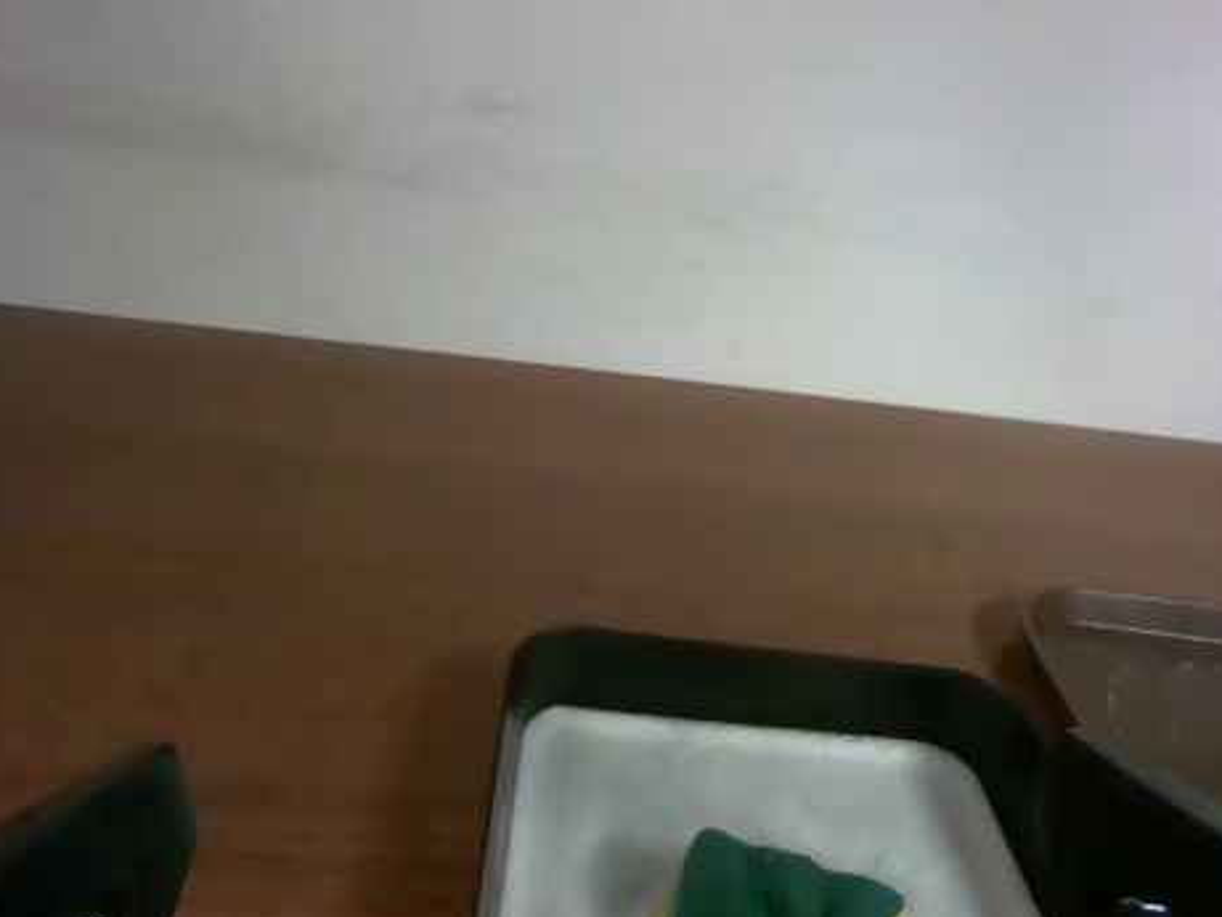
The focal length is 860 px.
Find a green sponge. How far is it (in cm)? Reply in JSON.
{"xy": [759, 902], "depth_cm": 23.8}
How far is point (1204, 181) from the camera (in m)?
0.590
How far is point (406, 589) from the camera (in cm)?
38.8
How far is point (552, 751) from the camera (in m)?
0.310
